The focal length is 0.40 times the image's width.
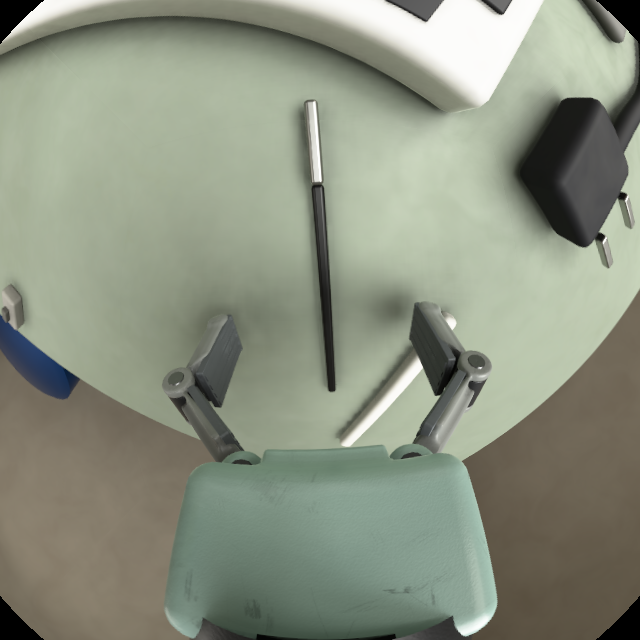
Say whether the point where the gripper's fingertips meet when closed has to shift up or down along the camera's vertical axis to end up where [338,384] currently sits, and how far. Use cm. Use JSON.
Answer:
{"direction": "down", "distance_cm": 4.5}

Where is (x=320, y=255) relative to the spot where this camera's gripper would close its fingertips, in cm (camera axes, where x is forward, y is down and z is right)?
(-1.4, -3.5, -0.2)

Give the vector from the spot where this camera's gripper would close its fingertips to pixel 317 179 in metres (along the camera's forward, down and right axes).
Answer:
(-0.039, -0.063, -0.003)

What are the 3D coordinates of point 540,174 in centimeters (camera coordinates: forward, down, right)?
(7.7, -7.1, 10.8)

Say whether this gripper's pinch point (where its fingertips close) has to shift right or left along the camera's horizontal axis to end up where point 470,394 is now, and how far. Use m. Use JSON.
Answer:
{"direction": "right", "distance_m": 0.056}

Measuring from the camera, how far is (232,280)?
13.6 centimetres

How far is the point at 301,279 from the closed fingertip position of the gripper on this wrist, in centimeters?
2.8

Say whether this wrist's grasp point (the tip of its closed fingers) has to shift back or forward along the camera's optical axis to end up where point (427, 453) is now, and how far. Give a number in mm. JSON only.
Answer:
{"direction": "back", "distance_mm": 75}

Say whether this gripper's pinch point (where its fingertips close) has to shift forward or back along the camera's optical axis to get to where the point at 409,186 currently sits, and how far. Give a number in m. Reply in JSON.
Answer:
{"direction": "back", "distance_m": 0.029}

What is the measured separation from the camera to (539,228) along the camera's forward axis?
11.3 cm

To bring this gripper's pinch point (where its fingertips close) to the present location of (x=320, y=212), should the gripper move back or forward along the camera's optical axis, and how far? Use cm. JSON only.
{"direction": "back", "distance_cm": 2.6}

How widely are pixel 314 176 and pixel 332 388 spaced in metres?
0.14

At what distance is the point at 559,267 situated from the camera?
0.13 meters

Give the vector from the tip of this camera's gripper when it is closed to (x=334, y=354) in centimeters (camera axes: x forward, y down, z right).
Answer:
(3.2, 2.0, 0.8)

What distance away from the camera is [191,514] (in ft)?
0.13

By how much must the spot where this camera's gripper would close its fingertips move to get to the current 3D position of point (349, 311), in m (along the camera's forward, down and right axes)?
(0.013, -0.008, 0.015)

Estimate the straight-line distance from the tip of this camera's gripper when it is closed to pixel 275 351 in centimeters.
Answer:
4.7

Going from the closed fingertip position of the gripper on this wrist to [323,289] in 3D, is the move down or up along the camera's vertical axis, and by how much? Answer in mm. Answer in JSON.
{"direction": "up", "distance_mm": 19}
